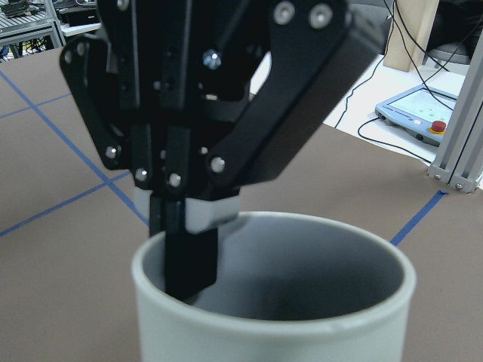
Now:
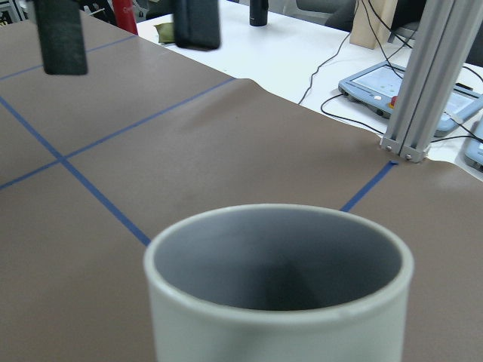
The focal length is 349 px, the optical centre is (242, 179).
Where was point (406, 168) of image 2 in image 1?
[457, 198]
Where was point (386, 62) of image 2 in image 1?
[423, 85]
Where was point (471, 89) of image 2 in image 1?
out of view
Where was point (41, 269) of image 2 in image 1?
[93, 293]
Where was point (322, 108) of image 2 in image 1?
[359, 132]
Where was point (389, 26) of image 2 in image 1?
[424, 49]
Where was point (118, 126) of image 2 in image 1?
hidden
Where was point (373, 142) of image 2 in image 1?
[421, 170]
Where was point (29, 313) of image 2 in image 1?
[82, 338]
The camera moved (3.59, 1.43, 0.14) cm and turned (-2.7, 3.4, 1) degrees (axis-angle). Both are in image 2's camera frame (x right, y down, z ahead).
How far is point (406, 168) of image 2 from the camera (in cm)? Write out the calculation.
Same point in image 1: (457, 198)
Lens distortion: small
Without the rotation = (457, 198) rotated by (2.7, -3.4, -1) degrees = (429, 178)
Shift in x = 429 - 406 = 23 px
Pixels from centre = 429 - 242 = 187 px
Depth = (focal length * move right - pixels from centre * move ahead) / shift = (349 * 3.59 - 187 * 0.14) / 23 = (1252.91 - 26.18) / 23 = 1226.73 / 23 = 53.3 cm
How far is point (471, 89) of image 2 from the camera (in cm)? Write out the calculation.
Same point in image 1: out of view, so can't triangulate
Depth by eye: about 91.2 cm
